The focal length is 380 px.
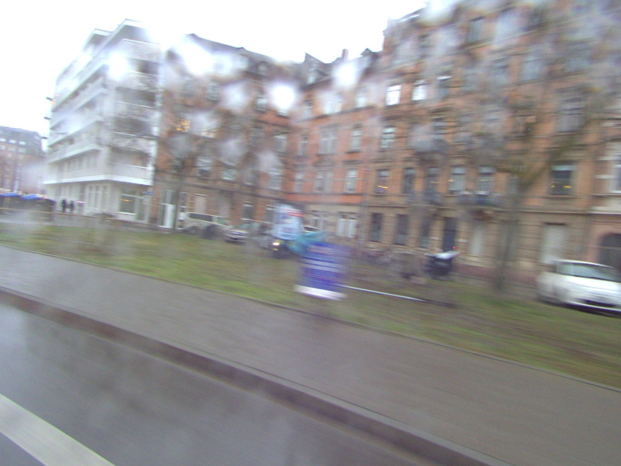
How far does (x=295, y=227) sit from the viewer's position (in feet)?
53.8

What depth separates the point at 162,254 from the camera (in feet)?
43.3

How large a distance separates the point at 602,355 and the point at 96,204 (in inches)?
1783

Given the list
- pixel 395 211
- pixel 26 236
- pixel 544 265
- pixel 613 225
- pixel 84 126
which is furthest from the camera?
pixel 84 126

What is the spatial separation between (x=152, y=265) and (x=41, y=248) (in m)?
3.74

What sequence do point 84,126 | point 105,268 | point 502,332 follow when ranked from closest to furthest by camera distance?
point 502,332 → point 105,268 → point 84,126

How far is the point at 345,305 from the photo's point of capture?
26.1 feet

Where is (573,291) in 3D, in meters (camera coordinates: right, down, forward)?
(7.47, 1.61, 10.90)

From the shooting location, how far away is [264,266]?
13.0 meters

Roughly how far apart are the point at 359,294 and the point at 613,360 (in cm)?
497

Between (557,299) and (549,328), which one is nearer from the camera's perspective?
(549,328)

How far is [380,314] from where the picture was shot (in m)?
7.43

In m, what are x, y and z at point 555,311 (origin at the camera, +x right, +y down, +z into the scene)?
(6.38, 1.97, 9.93)

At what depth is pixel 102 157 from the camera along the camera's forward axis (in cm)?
3854

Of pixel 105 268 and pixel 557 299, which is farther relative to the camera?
pixel 557 299

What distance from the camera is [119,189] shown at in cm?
3743

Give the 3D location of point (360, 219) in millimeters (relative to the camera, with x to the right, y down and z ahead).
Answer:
(4266, -1085, 32927)

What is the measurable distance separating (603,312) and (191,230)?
98.5ft

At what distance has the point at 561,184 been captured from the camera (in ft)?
85.1

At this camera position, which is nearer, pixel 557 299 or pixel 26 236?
pixel 557 299

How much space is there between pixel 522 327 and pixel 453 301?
93.2 inches

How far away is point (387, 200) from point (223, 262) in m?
20.8

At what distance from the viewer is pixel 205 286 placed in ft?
26.0
